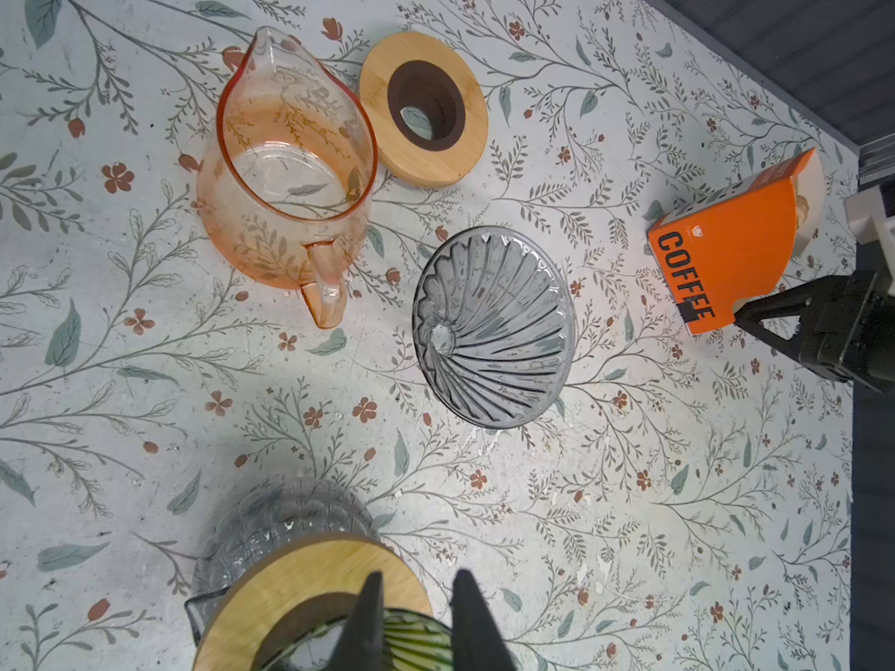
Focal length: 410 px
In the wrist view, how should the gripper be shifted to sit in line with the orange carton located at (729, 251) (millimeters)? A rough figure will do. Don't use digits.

Right two hundred seventy-five millimetres, up ten millimetres

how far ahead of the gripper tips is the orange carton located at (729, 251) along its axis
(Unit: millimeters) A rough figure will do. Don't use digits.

Two hundred ninety-two millimetres

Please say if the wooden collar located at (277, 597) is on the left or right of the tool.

Left

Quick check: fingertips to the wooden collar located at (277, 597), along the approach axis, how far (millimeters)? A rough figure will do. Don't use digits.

Forty-five millimetres

